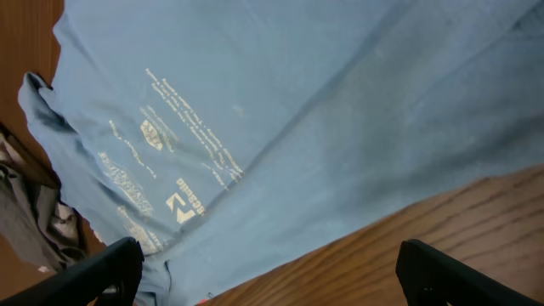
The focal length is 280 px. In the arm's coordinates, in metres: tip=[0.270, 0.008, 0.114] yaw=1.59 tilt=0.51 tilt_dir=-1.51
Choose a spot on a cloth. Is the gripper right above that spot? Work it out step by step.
Cloth: at (246, 123)
Where the gripper would land: (357, 134)
Error right in the image: about -0.094 m
Error up in the image: about -0.009 m, ignoring height (the point only appears above the landing spot because of the viewpoint)
Image right, in the arm's axes = (cos(yaw), sin(yaw)) = (cos(1.59), sin(1.59)) = (-0.019, 1.000)
Image up, in the arm's axes = (-sin(yaw), cos(yaw)) = (-1.000, -0.019)
Move = error right * image right + error up * image up = -0.094 * (-0.019, 1.000) + (-0.009) * (-1.000, -0.019) = (0.011, -0.094) m
New position = tip + move = (0.270, 0.008) + (0.011, -0.094) = (0.281, -0.086) m
Length of the move = sqrt(0.011^2 + (-0.094)^2) = 0.095 m
Lined up (within 0.02 m)? 0.095 >= 0.02, so no
